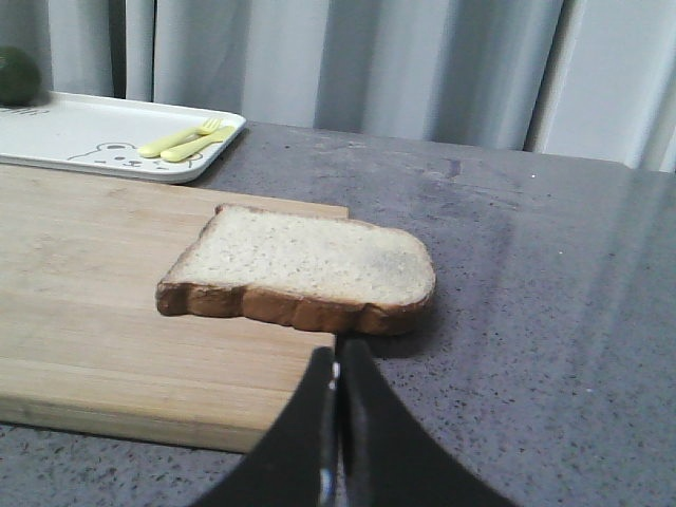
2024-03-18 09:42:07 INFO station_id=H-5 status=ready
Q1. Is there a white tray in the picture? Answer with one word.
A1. Yes

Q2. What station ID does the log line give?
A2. The station ID is H-5.

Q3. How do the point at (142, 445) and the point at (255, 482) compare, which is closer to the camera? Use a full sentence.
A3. Checking the point at (142, 445) against the point at (255, 482), the one with less depth is the point at (255, 482).

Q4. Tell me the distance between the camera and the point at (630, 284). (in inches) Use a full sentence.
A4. The point at (630, 284) sits 14.9 inches from the camera.

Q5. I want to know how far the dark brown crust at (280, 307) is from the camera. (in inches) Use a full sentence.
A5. The camera is separated from the dark brown crust at (280, 307) by 10.0 inches.

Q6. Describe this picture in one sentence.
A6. A slice of bread hangs over the edge of a wooden board on a dark speckled countertop, with a white tray holding yellow utensils behind it.

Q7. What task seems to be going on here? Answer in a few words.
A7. Handling a slice of bread

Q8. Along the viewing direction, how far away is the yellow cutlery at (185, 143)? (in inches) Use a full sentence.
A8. The camera is separated from the yellow cutlery at (185, 143) by 22.4 inches.

